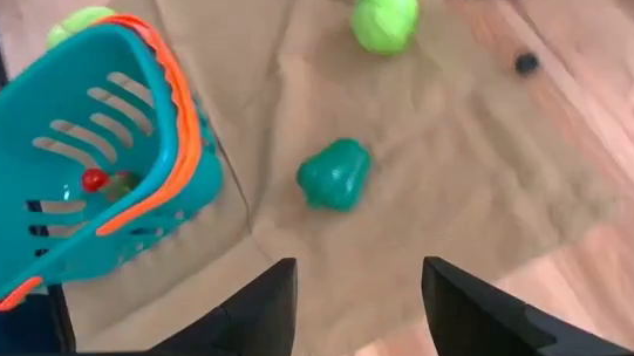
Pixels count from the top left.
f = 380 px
Input: If you pan a magnifier downward starting at the photo's top edge, which of the dark green pepper near (333, 173) or the light green ball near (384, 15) does it pass over first? Answer in JSON.
Output: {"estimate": "the light green ball"}
Input: In a top-to-bottom list of what's in the photo, would the light green ball be placed ahead of the dark green pepper near (333, 173)? Answer in JSON.
Output: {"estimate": "yes"}
